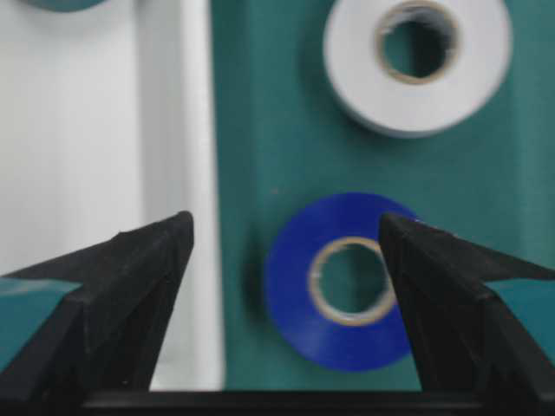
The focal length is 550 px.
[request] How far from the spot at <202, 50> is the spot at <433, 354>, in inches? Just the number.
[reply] 5.6
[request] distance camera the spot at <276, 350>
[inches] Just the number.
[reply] 9.8
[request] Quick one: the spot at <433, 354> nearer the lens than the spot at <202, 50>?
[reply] Yes
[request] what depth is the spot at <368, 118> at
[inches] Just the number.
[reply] 9.3
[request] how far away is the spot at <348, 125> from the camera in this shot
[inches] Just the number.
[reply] 9.9
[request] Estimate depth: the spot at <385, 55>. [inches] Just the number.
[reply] 9.9
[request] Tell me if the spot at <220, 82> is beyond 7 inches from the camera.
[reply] Yes
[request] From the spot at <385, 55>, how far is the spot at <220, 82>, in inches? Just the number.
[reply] 3.0
